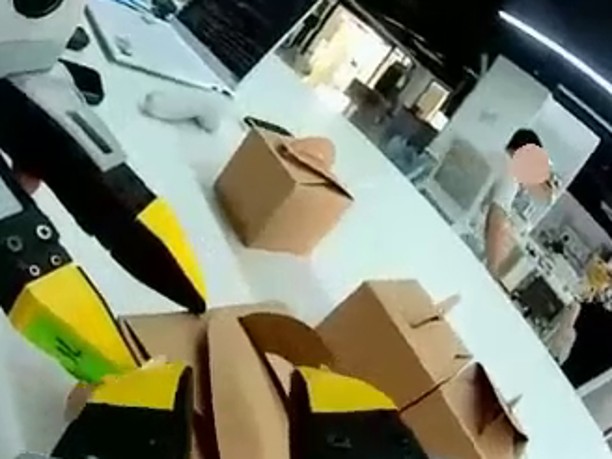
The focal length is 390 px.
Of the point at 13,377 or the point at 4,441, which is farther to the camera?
the point at 13,377

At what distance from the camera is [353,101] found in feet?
16.685

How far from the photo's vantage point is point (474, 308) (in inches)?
27.68

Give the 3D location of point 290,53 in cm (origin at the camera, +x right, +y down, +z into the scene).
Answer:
(-16.2, -235.9, 490.2)

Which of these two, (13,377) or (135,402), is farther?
(13,377)

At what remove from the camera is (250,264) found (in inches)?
14.16

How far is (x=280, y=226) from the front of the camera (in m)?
0.373

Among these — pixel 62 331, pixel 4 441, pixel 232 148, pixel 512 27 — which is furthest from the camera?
pixel 512 27

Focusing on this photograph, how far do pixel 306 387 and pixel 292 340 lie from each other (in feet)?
0.151

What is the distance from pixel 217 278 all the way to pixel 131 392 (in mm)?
231

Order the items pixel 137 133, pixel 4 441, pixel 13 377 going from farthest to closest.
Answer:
1. pixel 137 133
2. pixel 13 377
3. pixel 4 441

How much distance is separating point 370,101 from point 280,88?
4.346 meters

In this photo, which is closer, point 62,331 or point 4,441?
point 62,331

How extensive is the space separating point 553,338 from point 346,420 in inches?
132.66

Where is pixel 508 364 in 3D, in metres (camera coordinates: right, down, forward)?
(0.368, 0.247, 0.608)

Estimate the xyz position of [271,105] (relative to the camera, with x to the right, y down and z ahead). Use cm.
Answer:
(-7.1, -26.7, 81.5)

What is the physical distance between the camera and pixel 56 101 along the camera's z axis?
0.451 ft

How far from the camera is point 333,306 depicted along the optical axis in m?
0.397

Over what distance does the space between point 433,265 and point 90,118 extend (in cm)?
68.1

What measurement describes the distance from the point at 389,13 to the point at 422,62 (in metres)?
0.801

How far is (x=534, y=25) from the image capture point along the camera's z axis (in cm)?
315.0

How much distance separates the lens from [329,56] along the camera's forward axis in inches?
193.40

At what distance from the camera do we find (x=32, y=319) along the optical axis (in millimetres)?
97
